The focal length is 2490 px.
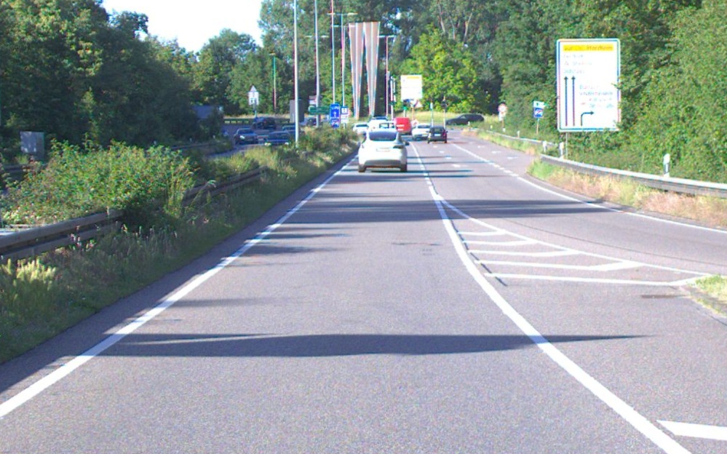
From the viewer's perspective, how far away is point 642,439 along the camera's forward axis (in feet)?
44.9

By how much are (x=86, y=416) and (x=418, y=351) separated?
5065mm

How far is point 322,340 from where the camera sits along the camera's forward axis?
20.6m

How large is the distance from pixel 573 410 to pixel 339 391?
1.83 meters

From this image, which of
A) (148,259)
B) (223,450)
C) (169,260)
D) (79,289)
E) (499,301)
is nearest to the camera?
(223,450)

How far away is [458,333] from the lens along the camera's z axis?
71.3ft

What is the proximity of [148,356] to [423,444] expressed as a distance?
5925mm

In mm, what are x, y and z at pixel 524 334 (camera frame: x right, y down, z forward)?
(1390, 920, 21514)

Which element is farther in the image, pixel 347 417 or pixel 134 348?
pixel 134 348

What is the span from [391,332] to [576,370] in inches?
152

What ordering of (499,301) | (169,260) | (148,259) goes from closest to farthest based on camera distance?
(499,301), (148,259), (169,260)

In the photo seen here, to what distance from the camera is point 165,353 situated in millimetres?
19118

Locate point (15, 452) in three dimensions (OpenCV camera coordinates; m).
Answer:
(-1.82, 1.17, 13.10)

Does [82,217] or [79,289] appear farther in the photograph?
[82,217]

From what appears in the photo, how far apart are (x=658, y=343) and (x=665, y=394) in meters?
4.44

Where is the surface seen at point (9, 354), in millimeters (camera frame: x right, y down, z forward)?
(-2628, 945, 18603)

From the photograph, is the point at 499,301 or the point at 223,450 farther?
the point at 499,301

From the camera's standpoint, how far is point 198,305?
2496 cm

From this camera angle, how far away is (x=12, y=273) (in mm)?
22041

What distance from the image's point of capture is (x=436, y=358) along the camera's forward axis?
749 inches

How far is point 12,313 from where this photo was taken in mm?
20400

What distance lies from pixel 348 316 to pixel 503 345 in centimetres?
355

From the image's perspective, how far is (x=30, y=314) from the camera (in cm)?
2159
